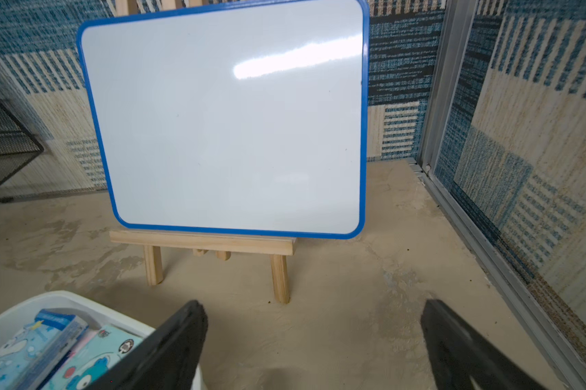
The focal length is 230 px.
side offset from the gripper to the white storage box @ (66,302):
Left by 26.0 cm
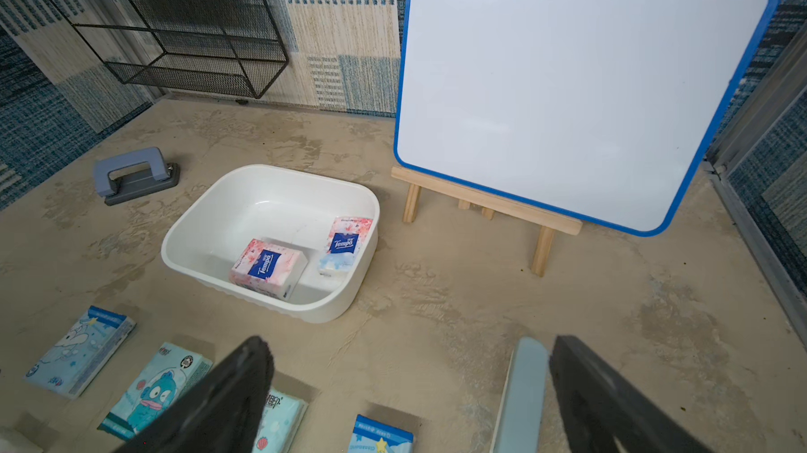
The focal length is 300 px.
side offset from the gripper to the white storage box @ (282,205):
Left by 20.2 cm
